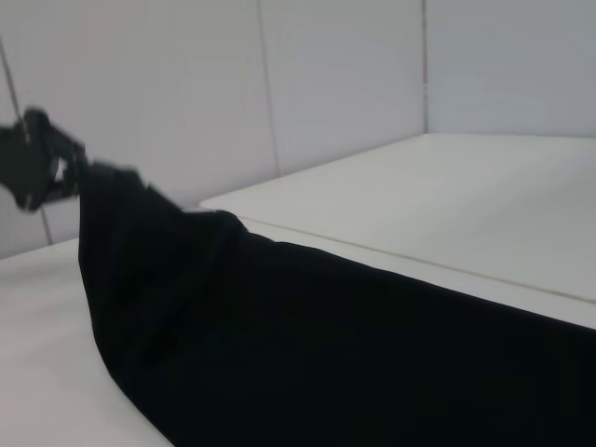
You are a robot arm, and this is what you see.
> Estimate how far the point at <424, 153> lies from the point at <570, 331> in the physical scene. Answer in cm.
~70.8 cm
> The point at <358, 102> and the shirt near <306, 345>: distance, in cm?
The distance is about 76.2 cm.
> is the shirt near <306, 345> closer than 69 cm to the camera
yes
